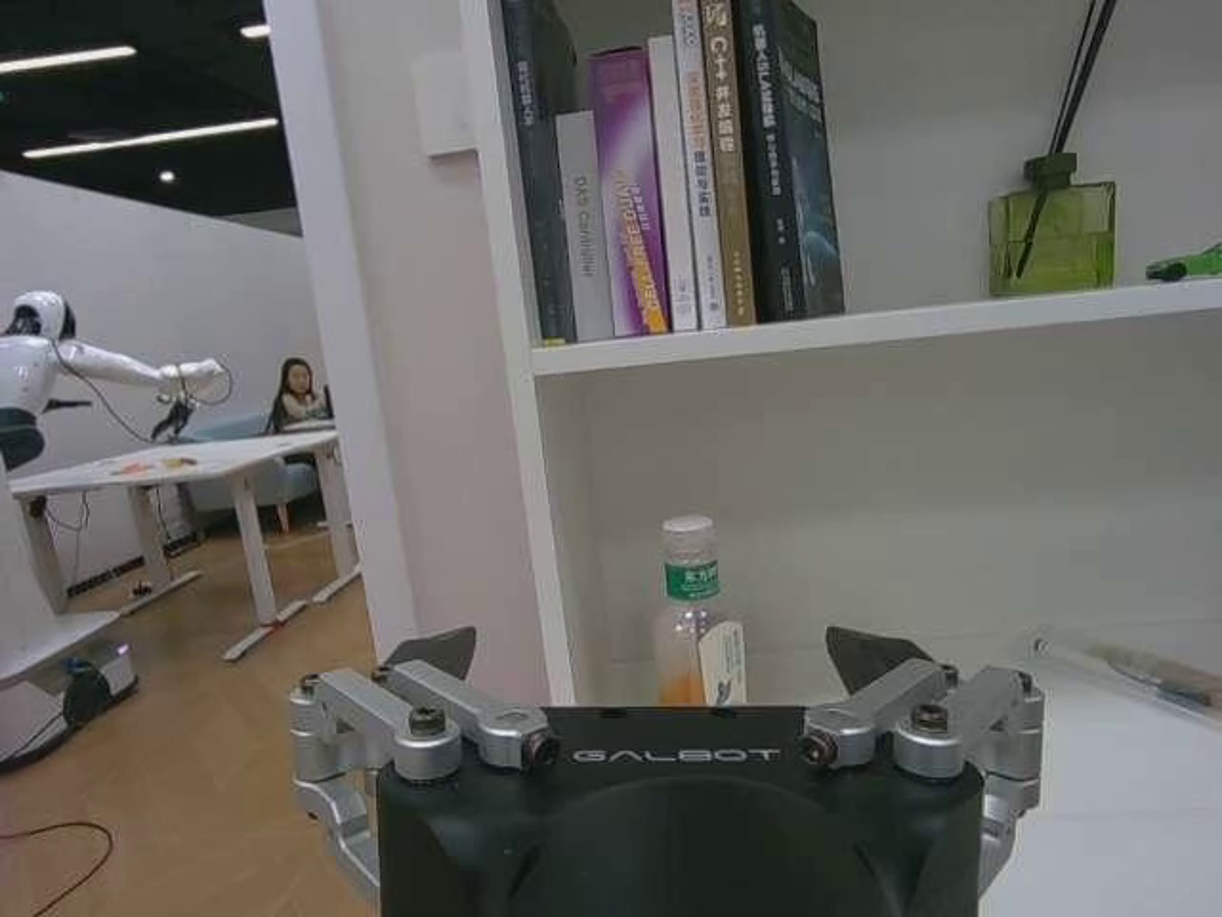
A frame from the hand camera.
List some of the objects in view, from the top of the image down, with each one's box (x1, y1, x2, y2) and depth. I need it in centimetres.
- book: [735, 0, 844, 321]; 52.8 cm
- book: [701, 0, 756, 325]; 49.4 cm
- book: [502, 0, 577, 344]; 52.9 cm
- book: [647, 36, 699, 331]; 52.7 cm
- book: [590, 48, 668, 336]; 52.6 cm
- book: [556, 111, 613, 342]; 54.8 cm
- green glass diffuser bottle: [989, 153, 1115, 296]; 64.9 cm
- white humanoid robot: [0, 292, 225, 770]; 233.5 cm
- blue sofa: [181, 413, 319, 529]; 464.5 cm
- white table: [10, 432, 359, 661]; 289.1 cm
- clear plastic bottle: [655, 516, 722, 707]; 55.5 cm
- white table: [920, 613, 1222, 917]; 47.3 cm

